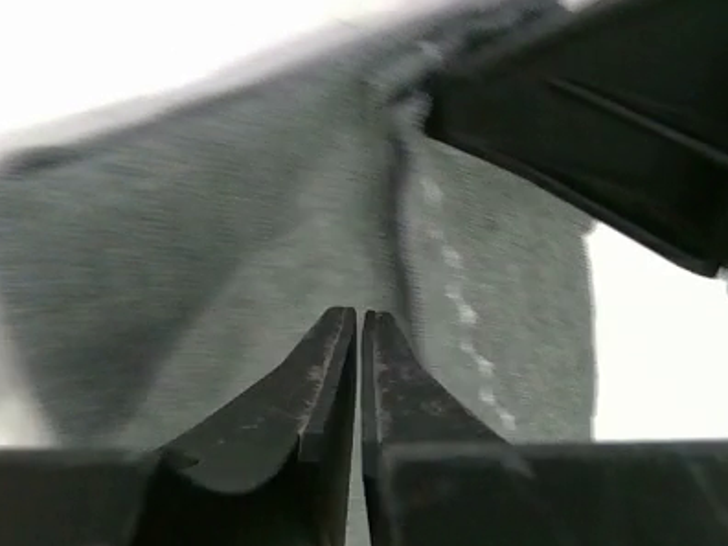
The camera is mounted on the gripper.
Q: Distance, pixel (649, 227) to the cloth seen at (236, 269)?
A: Somewhere around 92 millimetres.
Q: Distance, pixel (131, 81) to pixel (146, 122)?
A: Somewhere around 9 millimetres.
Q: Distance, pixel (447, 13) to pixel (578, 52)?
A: Somewhere around 52 millimetres.
